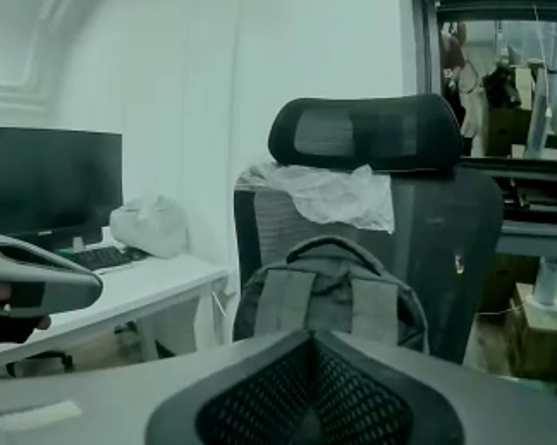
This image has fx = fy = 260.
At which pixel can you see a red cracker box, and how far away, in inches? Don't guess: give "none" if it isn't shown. none
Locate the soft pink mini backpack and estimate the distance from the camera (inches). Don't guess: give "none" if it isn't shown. none
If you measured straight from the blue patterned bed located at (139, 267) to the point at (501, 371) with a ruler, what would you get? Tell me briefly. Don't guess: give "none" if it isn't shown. none
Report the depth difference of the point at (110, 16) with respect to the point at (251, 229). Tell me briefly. Around 44.6 in, I think.
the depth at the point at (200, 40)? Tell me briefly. The camera is 40.0 in from the point at (200, 40).
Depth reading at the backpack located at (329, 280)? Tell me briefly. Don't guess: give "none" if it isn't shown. The depth is 15.4 in.
